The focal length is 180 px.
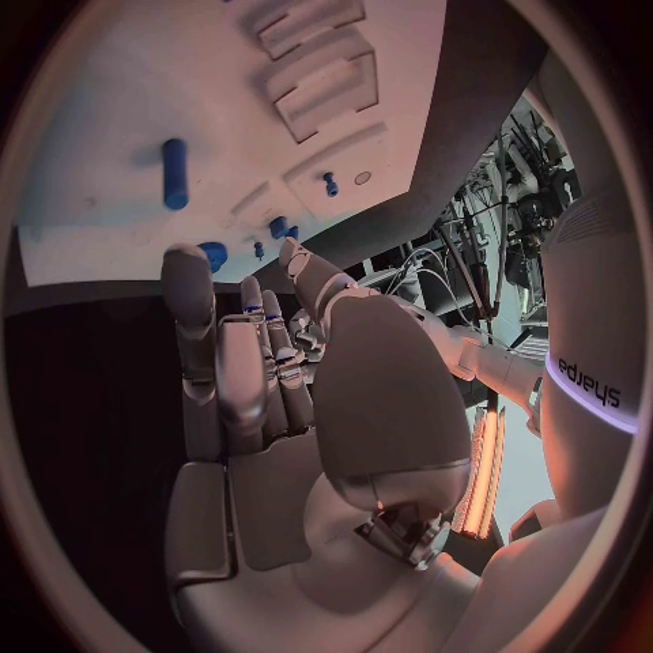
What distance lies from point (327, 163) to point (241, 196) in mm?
94

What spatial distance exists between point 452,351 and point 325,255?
15.08 inches

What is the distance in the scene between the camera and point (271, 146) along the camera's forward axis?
0.126 meters

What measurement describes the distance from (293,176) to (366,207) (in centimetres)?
16.6

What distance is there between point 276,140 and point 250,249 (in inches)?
7.23

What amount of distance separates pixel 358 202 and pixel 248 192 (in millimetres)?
171

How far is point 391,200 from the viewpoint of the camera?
294 millimetres

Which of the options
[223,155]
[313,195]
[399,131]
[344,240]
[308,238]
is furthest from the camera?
[344,240]

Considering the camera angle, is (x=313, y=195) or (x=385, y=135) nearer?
(x=385, y=135)

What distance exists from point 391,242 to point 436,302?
1.038 metres

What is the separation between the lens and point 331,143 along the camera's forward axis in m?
0.142

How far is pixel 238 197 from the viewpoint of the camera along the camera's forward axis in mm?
167

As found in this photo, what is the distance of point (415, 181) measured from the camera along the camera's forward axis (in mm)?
248

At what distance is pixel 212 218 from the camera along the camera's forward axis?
176mm

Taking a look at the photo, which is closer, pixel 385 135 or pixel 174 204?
pixel 174 204

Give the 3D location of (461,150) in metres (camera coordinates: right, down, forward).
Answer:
(0.207, -0.209, 0.177)

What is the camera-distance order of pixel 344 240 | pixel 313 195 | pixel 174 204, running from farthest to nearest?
1. pixel 344 240
2. pixel 313 195
3. pixel 174 204

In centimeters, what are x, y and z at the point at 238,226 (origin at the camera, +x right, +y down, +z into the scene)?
(-10.9, -10.4, 21.3)

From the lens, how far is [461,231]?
67.8 centimetres

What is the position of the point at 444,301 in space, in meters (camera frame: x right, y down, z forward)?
(0.993, -0.159, 1.302)

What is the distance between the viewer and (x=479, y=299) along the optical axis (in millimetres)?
556

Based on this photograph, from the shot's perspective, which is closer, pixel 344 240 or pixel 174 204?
pixel 174 204

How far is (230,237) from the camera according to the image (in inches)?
9.01
